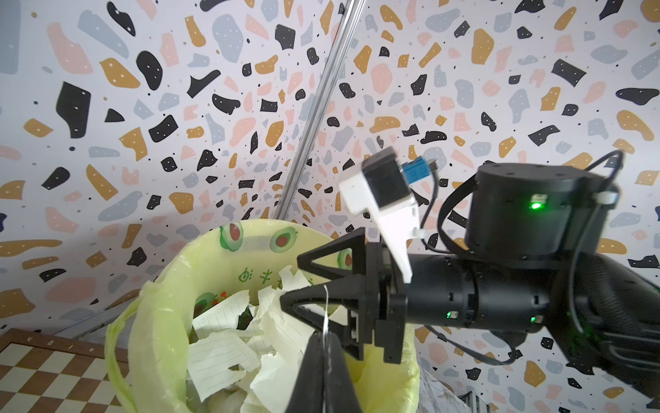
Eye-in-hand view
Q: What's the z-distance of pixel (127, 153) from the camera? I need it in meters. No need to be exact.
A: 0.34 meters.
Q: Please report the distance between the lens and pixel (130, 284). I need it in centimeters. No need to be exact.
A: 47 centimeters.
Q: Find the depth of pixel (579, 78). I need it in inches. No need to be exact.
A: 16 inches.
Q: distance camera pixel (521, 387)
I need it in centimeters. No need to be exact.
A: 55 centimeters.
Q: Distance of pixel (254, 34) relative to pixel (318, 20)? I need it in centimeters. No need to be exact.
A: 17 centimeters.
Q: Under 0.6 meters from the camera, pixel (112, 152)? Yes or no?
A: Yes.
